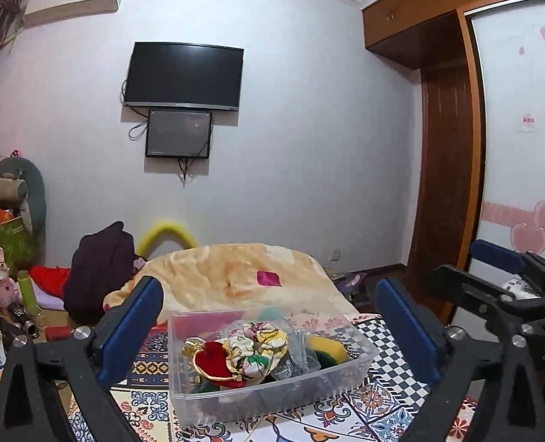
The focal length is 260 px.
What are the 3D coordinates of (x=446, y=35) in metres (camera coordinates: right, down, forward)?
(1.280, -1.317, 1.181)

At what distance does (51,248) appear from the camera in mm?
1290

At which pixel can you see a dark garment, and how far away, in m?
(102, 270), 0.740 m

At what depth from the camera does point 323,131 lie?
1.802 metres

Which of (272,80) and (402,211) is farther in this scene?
(402,211)

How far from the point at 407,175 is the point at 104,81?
8.545 ft

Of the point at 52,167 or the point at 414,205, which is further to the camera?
the point at 414,205

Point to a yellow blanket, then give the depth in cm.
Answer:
(245,274), 88.7 cm

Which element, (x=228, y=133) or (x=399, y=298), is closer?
(x=399, y=298)

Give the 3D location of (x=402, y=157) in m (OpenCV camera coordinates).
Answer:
(1.210, -0.576, 2.135)

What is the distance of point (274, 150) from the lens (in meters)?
1.707

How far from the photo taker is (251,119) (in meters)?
1.606

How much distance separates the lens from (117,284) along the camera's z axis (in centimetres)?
73.7

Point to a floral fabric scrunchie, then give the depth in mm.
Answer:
(255, 350), 279 mm

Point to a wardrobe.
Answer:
(522, 186)

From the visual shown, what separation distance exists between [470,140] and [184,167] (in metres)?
2.178

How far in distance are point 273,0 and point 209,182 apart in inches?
58.79

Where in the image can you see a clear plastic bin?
[270, 390]

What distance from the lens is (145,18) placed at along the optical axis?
1.180 metres

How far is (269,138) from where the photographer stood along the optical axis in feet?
5.506

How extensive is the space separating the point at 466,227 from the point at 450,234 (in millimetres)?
835

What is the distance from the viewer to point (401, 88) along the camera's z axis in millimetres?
1992
